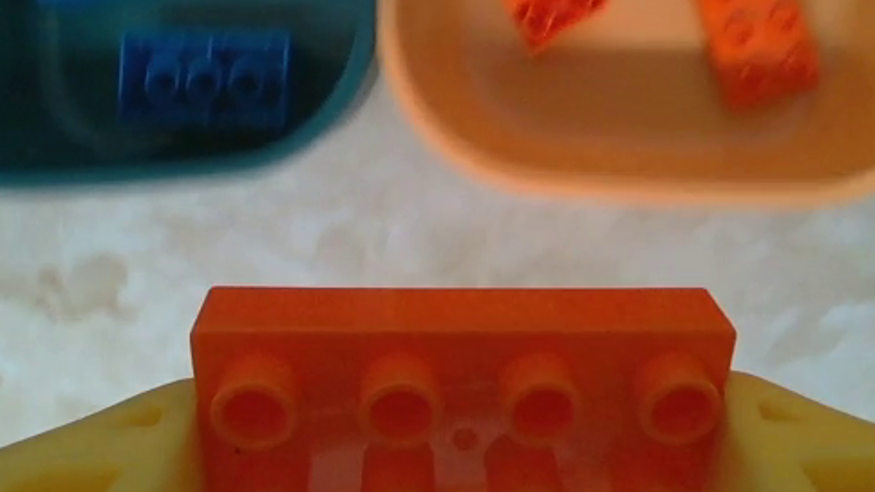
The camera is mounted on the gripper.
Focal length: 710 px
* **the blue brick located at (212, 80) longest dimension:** 0.064 m
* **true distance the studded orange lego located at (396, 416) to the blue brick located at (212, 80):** 0.202 m
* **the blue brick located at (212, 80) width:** 0.036 m
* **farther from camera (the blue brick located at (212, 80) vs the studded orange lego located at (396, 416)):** the blue brick
